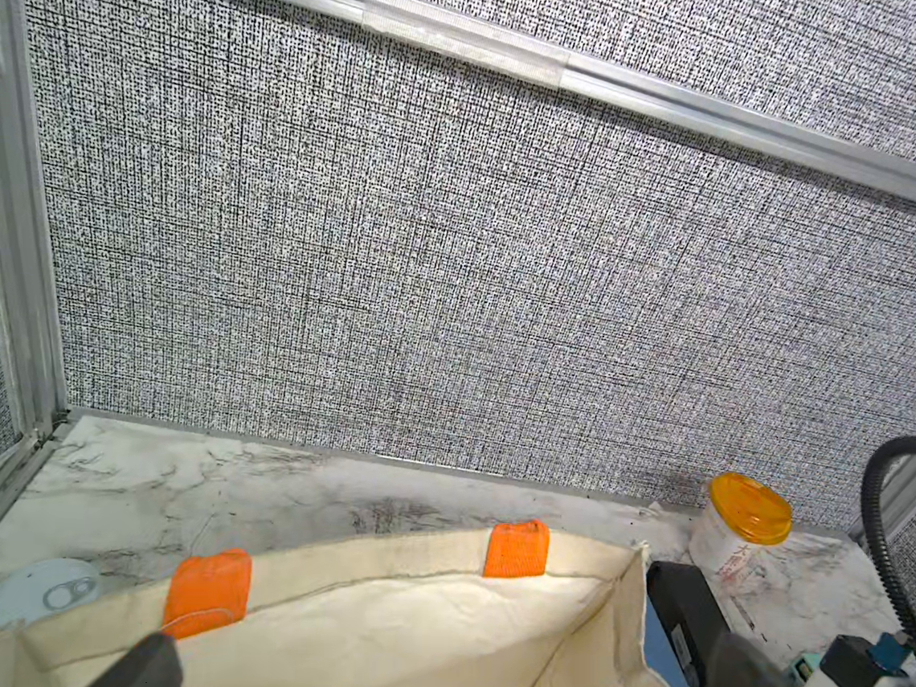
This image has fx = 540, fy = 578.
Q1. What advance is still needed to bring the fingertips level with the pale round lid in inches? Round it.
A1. approximately 9 in

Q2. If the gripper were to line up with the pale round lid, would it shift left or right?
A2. left

